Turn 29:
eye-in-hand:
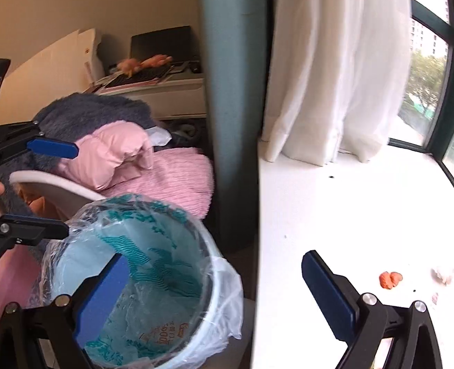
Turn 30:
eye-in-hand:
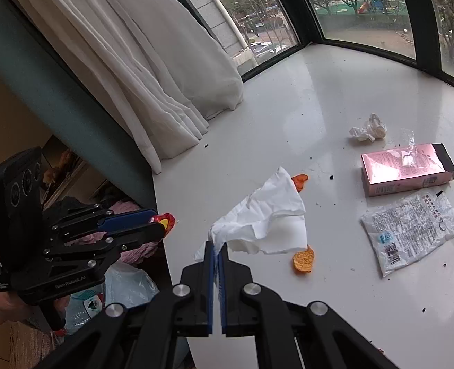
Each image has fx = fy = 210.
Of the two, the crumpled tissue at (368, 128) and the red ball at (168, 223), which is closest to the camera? the red ball
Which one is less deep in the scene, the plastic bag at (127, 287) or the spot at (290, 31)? The plastic bag at (127, 287), by the look of it.
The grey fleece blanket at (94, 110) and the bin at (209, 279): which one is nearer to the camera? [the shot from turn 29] The closer one is the bin.
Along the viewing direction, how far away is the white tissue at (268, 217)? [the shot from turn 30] It's 11.6 centimeters away.
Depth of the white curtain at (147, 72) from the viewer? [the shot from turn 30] It's about 41.7 centimeters away.
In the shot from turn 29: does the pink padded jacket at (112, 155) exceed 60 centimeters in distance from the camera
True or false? false
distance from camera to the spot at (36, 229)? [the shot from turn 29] I'd estimate 9.3 centimeters.
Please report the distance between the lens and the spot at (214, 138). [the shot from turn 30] It's roughly 55.4 centimeters from the lens.
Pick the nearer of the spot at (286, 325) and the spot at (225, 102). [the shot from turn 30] Should be the spot at (286, 325).
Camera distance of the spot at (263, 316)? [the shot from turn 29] Around 26.1 centimeters.
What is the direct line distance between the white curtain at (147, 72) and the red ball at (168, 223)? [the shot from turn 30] It comes to 39.8 centimeters.
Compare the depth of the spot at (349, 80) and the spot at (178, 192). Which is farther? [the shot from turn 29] Probably the spot at (178, 192).
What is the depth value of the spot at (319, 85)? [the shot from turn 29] Roughly 37.3 centimeters.
